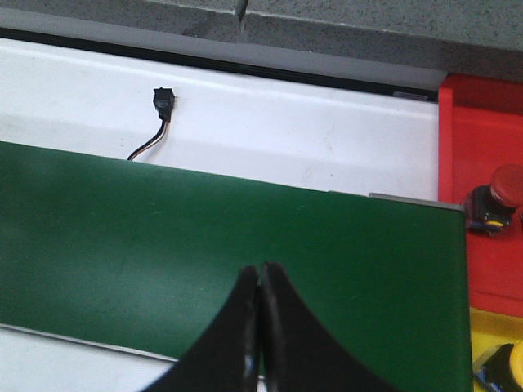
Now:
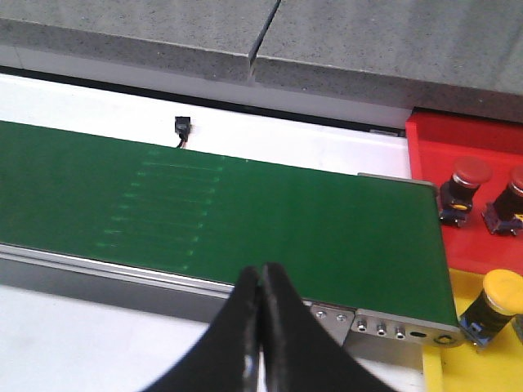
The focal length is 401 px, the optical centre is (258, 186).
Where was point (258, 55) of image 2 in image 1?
[248, 11]
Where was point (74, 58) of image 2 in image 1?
[25, 13]
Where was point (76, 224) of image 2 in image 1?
[37, 285]
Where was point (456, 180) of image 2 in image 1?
[493, 194]
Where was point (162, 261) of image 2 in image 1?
[135, 336]
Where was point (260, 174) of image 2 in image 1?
[250, 201]
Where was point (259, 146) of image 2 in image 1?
[256, 125]
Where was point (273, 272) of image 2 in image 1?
on the gripper
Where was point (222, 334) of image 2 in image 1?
on the gripper
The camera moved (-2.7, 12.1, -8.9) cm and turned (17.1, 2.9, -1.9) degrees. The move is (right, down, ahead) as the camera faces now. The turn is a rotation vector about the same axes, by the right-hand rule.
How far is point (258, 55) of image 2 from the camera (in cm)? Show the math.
Same point in image 1: (248, 11)
Lens distortion: small
With the camera's turn undone = (248, 11) rotated by (-17.1, -2.9, 1.9) degrees = (233, 140)
Parallax in y = 140 - 55 = 85 px
Pixels from centre = 140 - 186 = -46 px
Depth = (focal length * move down - pixels from centre * move ahead) / parallax = (401 * 12.1 - (-46) * (-8.9)) / 85 = (4852.1 - 409.4) / 85 = 4442.7 / 85 = 52.3 cm
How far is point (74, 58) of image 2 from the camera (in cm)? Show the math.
Same point in image 1: (25, 13)
Lens distortion: small
With the camera's turn undone = (25, 13) rotated by (-17.1, -2.9, 1.9) degrees = (21, 132)
Parallax in y = 132 - 58 = 74 px
Pixels from centre = 132 - 186 = -54 px
Depth = (focal length * move down - pixels from centre * move ahead) / parallax = (401 * 12.1 - (-54) * (-8.9)) / 74 = (4852.1 - 480.6) / 74 = 4371.5 / 74 = 59.1 cm
